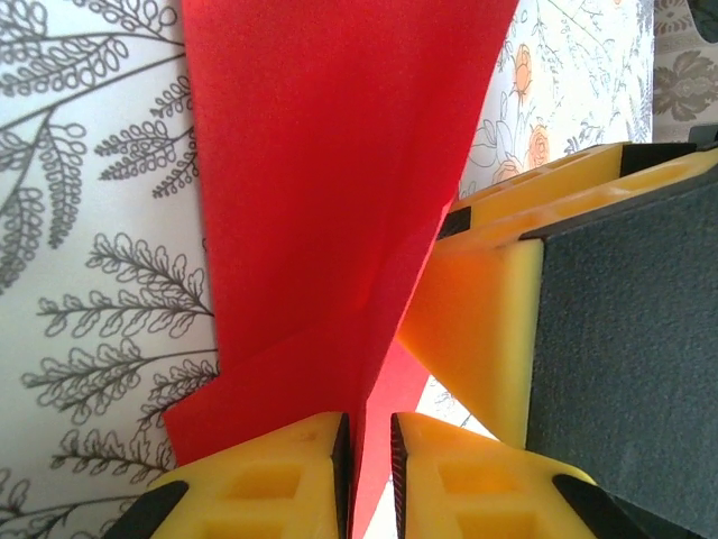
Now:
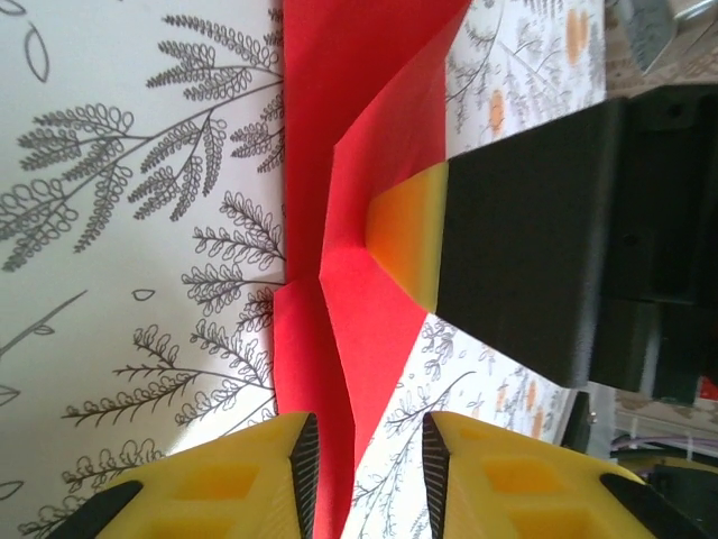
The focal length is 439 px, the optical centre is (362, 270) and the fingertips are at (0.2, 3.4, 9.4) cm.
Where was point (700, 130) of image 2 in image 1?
out of view
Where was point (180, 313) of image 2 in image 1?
[24, 433]
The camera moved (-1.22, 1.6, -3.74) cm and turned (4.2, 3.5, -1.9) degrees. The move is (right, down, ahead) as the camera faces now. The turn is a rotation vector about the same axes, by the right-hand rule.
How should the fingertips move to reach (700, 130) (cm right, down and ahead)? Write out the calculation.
Same point in image 1: out of view, so can't triangulate
Depth by eye: about 8.5 cm
Right of the camera = (x - centre x) * depth / focal length = (700 - 362) * 8.5 / 439 = 6.5 cm
Down from the camera = (y - centre y) * depth / focal length = (130 - 270) * 8.5 / 439 = -2.7 cm
From the fingertips = (right, down, depth) - fingertips = (6.5, -2.7, 8.5) - (0.2, 3.4, 9.4) = (6.3, -6.1, -0.9) cm
If I closed now, would that point be between the fingertips? no
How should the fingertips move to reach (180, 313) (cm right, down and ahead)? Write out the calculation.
Same point in image 1: (24, 433)
Lens distortion: small
Corrected for the turn = (24, 433) rotated by (-4.2, -3.5, 1.9) degrees = (-39, 468)
Shift in x = -39 - 180 = -219 px
Pixels from centre = -39 - 362 = -401 px
Depth = (focal length * move right - pixels from centre * move ahead) / shift = (439 * (-1.22) - (-401) * (-3.74)) / (-219) = (-535.58 - 1499.74) / (-219) = -2035.32 / (-219) = 9.3 cm
Right of the camera = (x - centre x) * depth / focal length = (180 - 362) * 9.3 / 439 = -3.9 cm
Down from the camera = (y - centre y) * depth / focal length = (313 - 270) * 9.3 / 439 = 0.9 cm
From the fingertips = (right, down, depth) - fingertips = (-3.9, 0.9, 9.3) - (0.2, 3.4, 9.4) = (-4.1, -2.5, -0.1) cm
If I closed now, would that point be between the fingertips? no
